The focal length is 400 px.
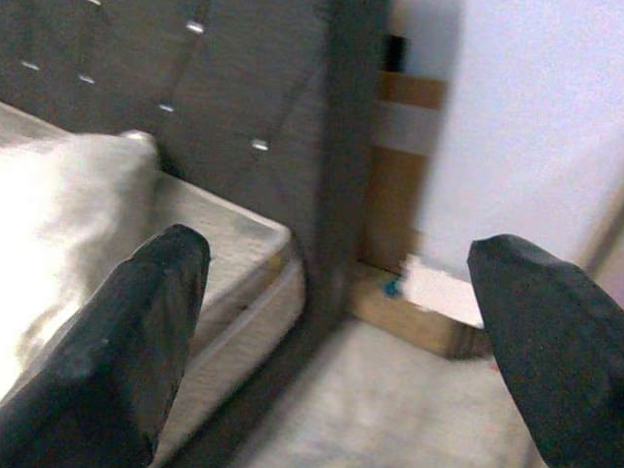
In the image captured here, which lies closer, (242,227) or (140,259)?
(140,259)

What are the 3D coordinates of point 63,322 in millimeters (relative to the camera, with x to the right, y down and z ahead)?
(-255, 91, 413)

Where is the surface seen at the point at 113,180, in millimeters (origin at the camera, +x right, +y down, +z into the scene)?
(-317, -85, 642)

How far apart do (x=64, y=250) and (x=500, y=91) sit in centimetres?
85.0

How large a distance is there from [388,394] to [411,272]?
32.6 cm

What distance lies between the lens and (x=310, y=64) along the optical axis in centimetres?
59.2

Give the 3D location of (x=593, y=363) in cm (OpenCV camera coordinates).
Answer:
(4.3, 2.0, 6.2)

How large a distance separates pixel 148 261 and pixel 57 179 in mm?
613

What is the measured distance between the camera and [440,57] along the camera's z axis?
0.883m

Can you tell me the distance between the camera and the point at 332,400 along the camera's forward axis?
907 millimetres

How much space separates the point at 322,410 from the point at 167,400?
890 mm

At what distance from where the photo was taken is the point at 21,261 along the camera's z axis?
0.446 meters

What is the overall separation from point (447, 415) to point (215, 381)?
52.9 centimetres

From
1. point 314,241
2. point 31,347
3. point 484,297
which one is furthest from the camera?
point 314,241

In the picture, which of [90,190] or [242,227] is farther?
[242,227]

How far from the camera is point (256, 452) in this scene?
82.4 cm

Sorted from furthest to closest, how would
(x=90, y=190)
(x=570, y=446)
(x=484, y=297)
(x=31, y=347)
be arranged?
(x=90, y=190) → (x=31, y=347) → (x=484, y=297) → (x=570, y=446)

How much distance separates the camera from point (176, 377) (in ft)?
0.264

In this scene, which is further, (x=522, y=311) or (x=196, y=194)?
(x=196, y=194)

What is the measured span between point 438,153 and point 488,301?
943mm

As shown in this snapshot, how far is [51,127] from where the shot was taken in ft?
3.771

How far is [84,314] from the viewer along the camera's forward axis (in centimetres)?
6.3

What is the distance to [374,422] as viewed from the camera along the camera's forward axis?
87.1cm
